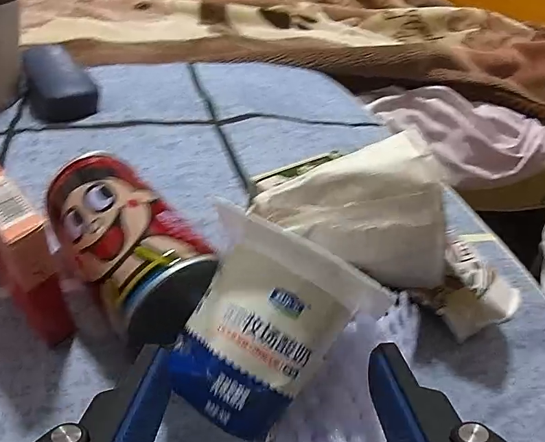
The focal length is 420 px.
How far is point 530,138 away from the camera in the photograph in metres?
0.71

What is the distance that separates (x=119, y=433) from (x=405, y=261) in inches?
5.20

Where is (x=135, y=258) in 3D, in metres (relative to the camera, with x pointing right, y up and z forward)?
(-0.047, -0.013, 0.141)

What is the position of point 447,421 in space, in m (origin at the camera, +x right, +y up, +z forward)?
(0.038, -0.042, 0.077)

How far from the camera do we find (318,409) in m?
0.13

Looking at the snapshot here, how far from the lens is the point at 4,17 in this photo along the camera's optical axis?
0.26 m

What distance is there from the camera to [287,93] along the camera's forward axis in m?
0.40

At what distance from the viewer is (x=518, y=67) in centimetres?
83.5

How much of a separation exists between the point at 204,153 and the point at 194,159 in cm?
1.0

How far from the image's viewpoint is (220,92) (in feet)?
1.22

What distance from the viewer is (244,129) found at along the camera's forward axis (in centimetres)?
32.3

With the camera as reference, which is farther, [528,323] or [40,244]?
[528,323]

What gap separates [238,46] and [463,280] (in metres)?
0.56

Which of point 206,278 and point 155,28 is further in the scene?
point 155,28

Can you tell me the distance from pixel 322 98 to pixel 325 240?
0.902 feet

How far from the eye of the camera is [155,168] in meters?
0.27

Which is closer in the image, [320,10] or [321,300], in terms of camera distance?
[321,300]
